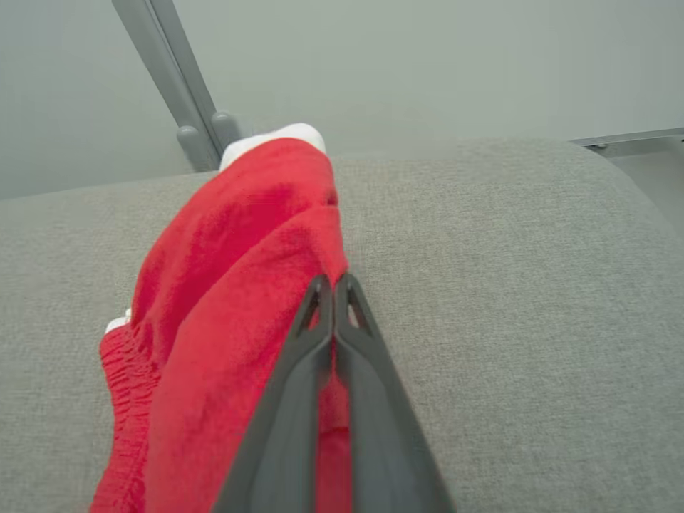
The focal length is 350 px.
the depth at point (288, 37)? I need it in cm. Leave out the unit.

47.7

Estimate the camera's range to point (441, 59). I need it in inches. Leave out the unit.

20.7

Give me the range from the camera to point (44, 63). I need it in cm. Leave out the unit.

44.7

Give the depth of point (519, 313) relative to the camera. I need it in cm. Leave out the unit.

20.0

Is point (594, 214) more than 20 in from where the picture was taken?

Nope

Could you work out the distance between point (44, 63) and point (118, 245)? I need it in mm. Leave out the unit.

413

